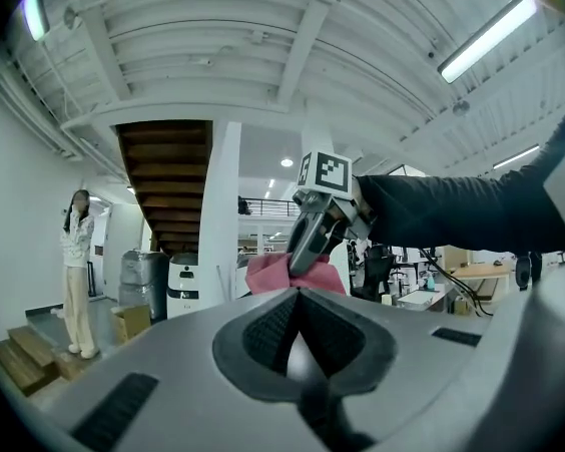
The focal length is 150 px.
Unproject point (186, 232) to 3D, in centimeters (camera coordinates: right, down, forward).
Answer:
(-177.7, 13.3, 260.0)

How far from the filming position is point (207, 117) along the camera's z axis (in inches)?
49.27

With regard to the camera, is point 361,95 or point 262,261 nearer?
point 262,261

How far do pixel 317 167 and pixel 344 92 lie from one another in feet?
5.739

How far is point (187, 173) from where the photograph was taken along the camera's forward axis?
182.3cm

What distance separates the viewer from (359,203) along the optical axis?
0.214 metres

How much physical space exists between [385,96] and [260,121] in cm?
143.1

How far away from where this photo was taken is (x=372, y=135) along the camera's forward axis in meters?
1.537

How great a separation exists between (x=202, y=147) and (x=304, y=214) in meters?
2.025

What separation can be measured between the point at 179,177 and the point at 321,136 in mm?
1997

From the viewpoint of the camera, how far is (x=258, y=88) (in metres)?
1.184

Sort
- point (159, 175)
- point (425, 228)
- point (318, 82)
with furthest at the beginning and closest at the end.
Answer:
point (159, 175) > point (318, 82) > point (425, 228)

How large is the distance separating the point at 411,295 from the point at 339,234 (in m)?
1.785

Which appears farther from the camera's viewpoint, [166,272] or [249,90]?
[166,272]

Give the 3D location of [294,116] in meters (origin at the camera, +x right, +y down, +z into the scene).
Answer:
(0.100, -1.100, 1.300)

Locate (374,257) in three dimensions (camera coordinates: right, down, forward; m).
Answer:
(1.224, 0.439, 1.819)

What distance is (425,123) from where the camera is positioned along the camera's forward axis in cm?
129.6

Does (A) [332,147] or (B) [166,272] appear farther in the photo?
(B) [166,272]

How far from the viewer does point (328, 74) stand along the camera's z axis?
3.258 feet

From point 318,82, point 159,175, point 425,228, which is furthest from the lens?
point 159,175

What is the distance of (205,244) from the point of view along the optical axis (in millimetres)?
1132

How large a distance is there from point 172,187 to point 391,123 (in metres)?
3.234

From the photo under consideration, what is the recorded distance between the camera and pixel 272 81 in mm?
1114
